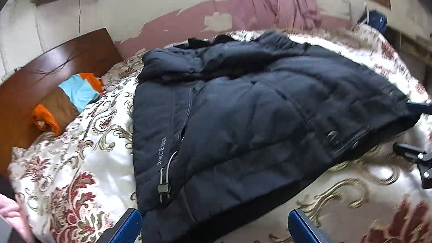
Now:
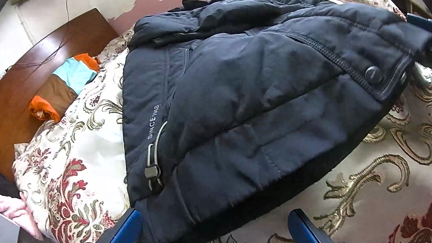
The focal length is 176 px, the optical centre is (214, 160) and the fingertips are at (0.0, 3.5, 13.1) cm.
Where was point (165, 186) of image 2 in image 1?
[173, 199]
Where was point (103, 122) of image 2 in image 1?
[113, 145]
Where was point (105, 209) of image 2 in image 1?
[111, 220]
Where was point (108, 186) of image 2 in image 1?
[115, 201]
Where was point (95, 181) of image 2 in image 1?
[103, 195]
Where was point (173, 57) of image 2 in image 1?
[179, 95]
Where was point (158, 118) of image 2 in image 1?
[166, 148]
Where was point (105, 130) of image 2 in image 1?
[115, 152]
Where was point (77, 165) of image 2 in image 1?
[87, 179]
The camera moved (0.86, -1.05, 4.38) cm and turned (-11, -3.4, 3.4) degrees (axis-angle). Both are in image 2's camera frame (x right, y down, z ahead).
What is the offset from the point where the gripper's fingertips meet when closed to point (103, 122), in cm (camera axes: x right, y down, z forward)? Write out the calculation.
Match in image 1: (113, 145)
Lens distortion: too large to triangulate
Estimated depth ≈ 23.3 cm
Right of the camera ≈ -17.5 cm
Down from the camera ≈ -5.9 cm
Offset = (right, down, depth) - fingertips = (-17.5, -5.9, 23.3) - (0.0, 3.5, 13.1) = (-17.5, -9.4, 10.2) cm
If I closed now, would that point be between the fingertips? no
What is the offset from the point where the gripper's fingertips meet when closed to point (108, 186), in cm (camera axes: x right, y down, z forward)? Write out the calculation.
Match in image 1: (115, 201)
Lens distortion: too large to triangulate
Estimated depth ≈ 20.4 cm
Right of the camera ≈ -14.3 cm
Down from the camera ≈ 3.6 cm
Offset = (right, down, depth) - fingertips = (-14.3, 3.6, 20.4) - (0.0, 3.5, 13.1) = (-14.3, 0.1, 7.3) cm
If I closed now, would that point be between the fingertips? no
